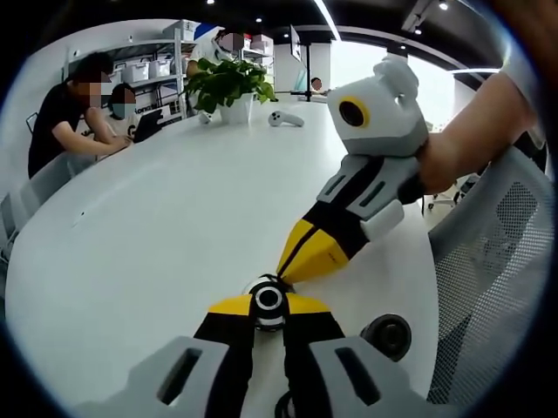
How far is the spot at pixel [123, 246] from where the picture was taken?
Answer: Roughly 18 cm.
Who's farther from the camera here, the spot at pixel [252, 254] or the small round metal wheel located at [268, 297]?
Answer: The spot at pixel [252, 254].
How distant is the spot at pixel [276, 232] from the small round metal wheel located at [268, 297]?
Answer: Roughly 9 cm.
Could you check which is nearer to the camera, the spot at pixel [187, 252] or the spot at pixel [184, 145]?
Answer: The spot at pixel [187, 252].
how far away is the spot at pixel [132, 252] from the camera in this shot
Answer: Roughly 18 cm.
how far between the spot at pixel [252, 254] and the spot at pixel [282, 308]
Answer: Roughly 7 cm.
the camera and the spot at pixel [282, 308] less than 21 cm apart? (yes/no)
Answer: Yes.
